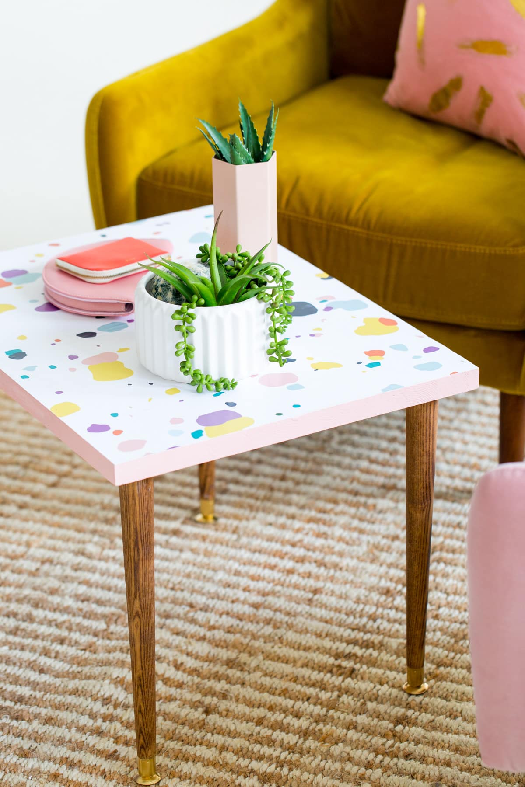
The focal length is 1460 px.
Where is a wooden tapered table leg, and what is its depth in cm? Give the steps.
Location: (419, 534)
Edge pixels: (415, 692), (422, 406)
Apparent span = sqrt((422 - 415)**2 + (692 - 406)**2) = 286 px
Actual span ~ 35.3 cm
Distance from the camera = focal length * actual span / apparent span = 1460 * 35.3 / 286 = 180.2 cm
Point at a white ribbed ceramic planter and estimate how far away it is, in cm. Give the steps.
Location: (210, 338)
Edge pixels: (134, 328), (267, 346)
Apparent span = sqrt((267 - 134)**2 + (346 - 328)**2) = 134 px
Actual span ~ 15.4 cm
Distance from the camera = focal length * actual span / apparent span = 1460 * 15.4 / 134 = 167.8 cm
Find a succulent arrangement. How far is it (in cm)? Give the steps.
Location: (223, 293)
Edge pixels: (172, 318), (289, 279)
Apparent span = sqrt((289 - 172)**2 + (318 - 279)**2) = 123 px
Actual span ~ 14.2 cm
Distance from the camera = focal length * actual span / apparent span = 1460 * 14.2 / 123 = 168.6 cm
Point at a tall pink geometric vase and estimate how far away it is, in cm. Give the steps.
Location: (246, 205)
Edge pixels: (242, 164), (252, 252)
Apparent span = sqrt((252 - 242)**2 + (252 - 164)**2) = 89 px
Actual span ~ 11.2 cm
Distance from the camera = focal length * actual span / apparent span = 1460 * 11.2 / 89 = 183.7 cm
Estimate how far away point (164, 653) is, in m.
1.96
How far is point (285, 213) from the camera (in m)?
2.31
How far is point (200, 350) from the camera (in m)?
1.67
